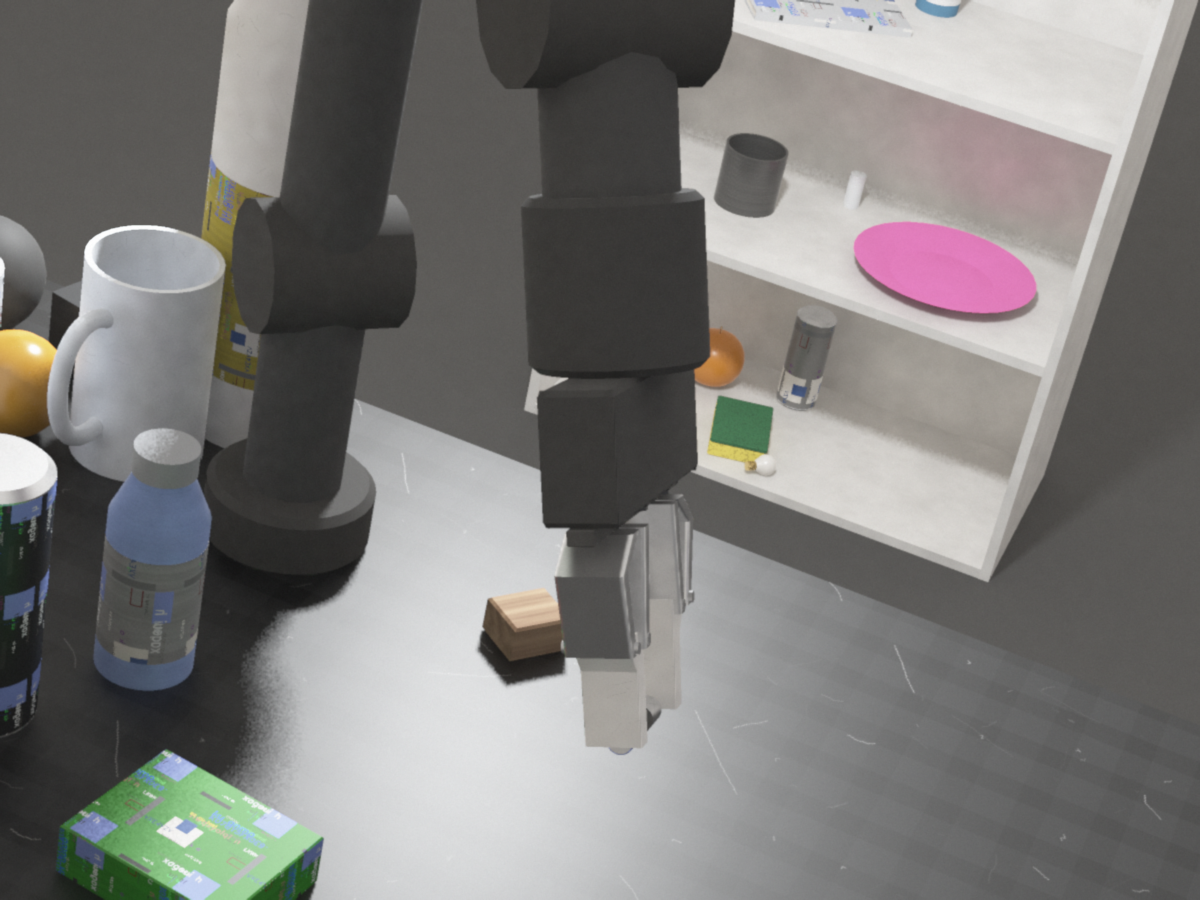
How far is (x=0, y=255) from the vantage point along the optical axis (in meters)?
1.385

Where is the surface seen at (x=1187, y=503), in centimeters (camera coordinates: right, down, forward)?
(77.3, 7.0, 334.7)

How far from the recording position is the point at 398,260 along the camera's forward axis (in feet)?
3.980

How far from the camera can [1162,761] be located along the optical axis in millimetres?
1283

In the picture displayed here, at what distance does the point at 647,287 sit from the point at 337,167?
1.057 ft

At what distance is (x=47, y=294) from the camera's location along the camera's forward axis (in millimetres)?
1474

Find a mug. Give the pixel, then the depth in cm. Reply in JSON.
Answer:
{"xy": [137, 345], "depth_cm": 128.2}

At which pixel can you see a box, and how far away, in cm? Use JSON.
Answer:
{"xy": [186, 841], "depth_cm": 106.1}

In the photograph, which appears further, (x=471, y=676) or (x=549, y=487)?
(x=471, y=676)

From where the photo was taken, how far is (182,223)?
3495 mm

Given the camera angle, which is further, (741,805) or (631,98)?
(741,805)

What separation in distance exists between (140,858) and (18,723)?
0.392 ft

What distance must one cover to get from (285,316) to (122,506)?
12.5 centimetres

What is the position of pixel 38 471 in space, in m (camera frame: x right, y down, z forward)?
(-0.238, 0.009, 1.079)

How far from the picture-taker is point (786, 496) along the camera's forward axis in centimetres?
315.1

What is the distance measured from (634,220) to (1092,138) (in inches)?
78.87

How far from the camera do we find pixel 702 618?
1315 mm

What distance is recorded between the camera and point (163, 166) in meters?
3.630
